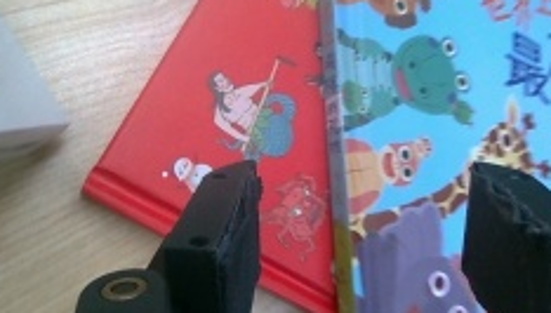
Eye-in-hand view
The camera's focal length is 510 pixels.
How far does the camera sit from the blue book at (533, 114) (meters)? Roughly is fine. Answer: Somewhere near 0.22 meters.
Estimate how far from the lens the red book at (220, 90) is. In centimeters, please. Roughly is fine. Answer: Approximately 17 centimeters.
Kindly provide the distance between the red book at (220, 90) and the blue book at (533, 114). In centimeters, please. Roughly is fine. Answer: Close to 14 centimeters.
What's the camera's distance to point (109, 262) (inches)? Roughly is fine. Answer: 6 inches or so.
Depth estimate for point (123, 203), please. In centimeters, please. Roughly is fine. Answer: 15 centimeters.
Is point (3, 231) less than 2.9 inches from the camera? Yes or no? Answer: no
